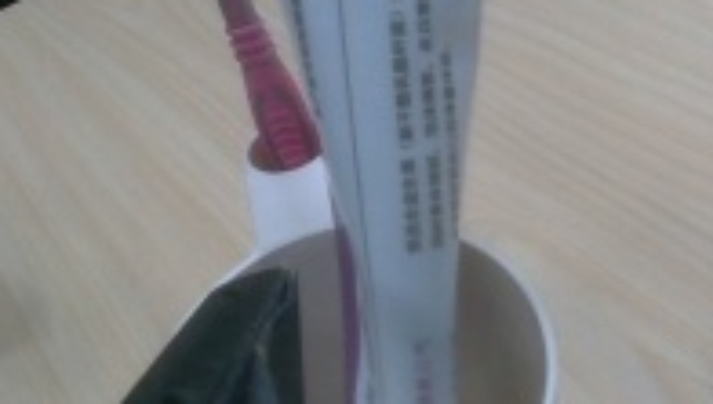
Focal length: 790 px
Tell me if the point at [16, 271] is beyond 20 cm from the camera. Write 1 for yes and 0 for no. 1
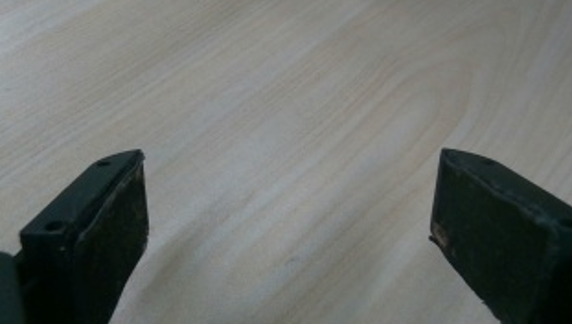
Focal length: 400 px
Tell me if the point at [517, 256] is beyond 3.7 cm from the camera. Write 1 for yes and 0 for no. 1
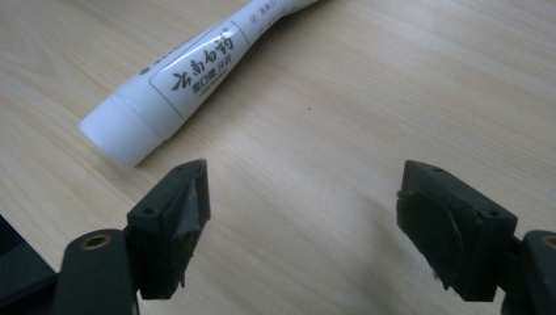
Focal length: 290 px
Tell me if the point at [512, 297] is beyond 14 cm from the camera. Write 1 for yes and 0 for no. 0
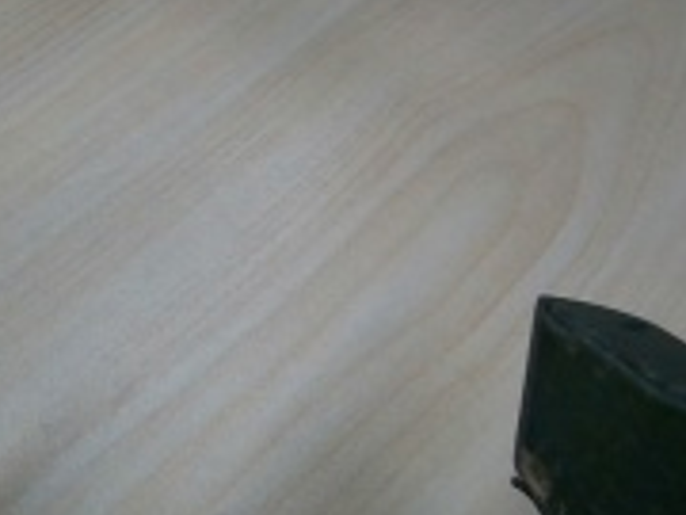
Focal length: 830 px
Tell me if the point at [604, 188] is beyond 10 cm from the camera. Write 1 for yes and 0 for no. 1
